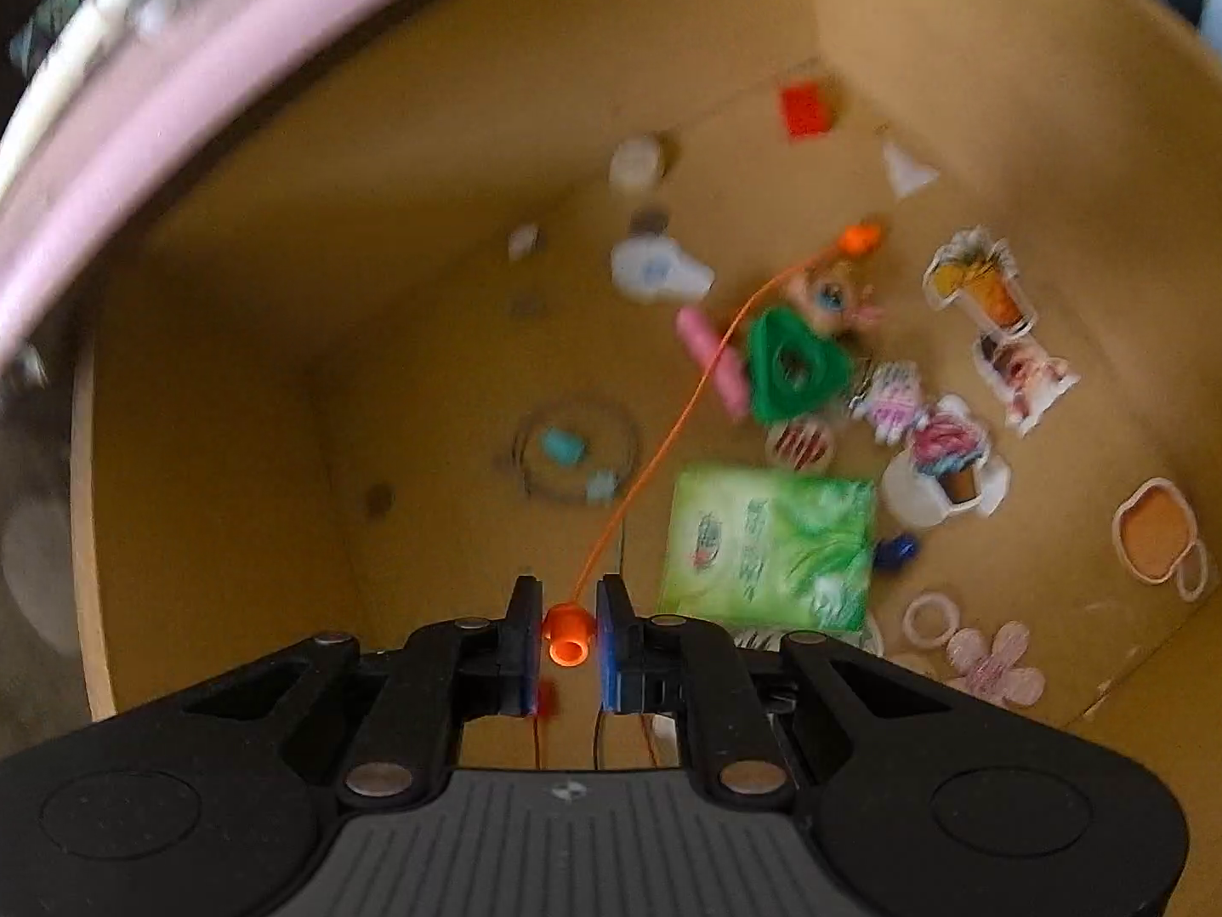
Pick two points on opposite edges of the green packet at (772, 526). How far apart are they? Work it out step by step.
Actual size ≈ 5.6 cm
Edge pixels: (759, 631), (780, 469)
Size in pixels = √((780 - 759)² + (631 - 469)²) = 163 px
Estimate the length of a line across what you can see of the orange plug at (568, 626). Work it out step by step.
Actual size ≈ 1.4 cm
Edge pixels: (568, 602), (568, 668)
Size in pixels = 668 - 602 = 66 px
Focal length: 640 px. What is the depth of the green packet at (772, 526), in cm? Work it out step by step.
Depth = focal length · actual size / size in pixels = 640 · 5.6 / 163 = 22.0 cm
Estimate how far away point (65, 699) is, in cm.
20.0
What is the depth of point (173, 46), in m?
0.125
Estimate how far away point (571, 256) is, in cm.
29.0
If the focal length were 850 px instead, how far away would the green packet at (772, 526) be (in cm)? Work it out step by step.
Depth = focal length · actual size / size in pixels = 850 · 5.6 / 163 = 29.2 cm
